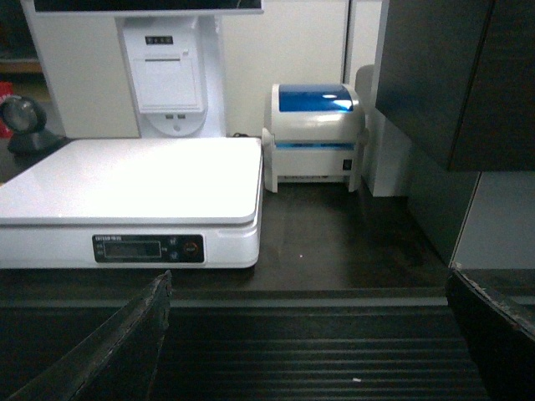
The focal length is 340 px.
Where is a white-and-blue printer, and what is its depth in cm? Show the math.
Location: (313, 134)
Edge pixels: (262, 138), (366, 137)
Apparent size = √((366 − 262)² + (138 − 137)²) = 104 px
Physical size ≈ 17.8 cm
Depth = focal length × physical size / apparent size = 340 × 17.8 / 104 = 58.2 cm
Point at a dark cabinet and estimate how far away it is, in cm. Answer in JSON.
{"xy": [443, 83], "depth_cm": 31.1}
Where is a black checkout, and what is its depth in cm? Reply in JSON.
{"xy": [334, 235], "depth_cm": 50.8}
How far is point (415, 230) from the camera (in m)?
0.51
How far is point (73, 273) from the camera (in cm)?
41.8
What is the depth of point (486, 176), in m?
0.34
